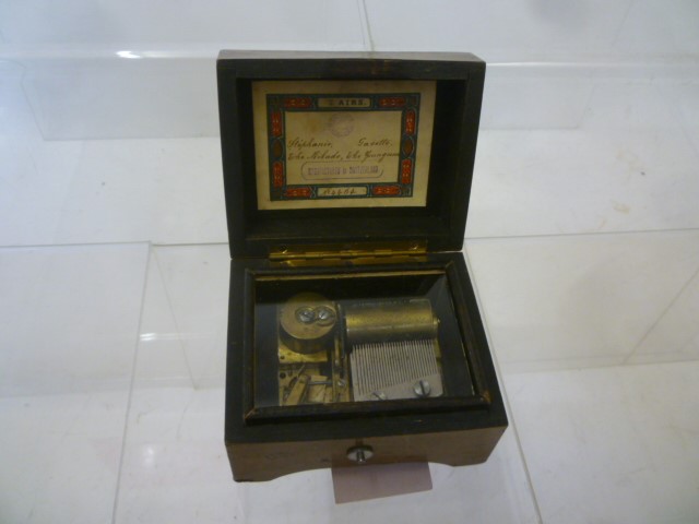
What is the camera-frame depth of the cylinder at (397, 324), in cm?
29.4
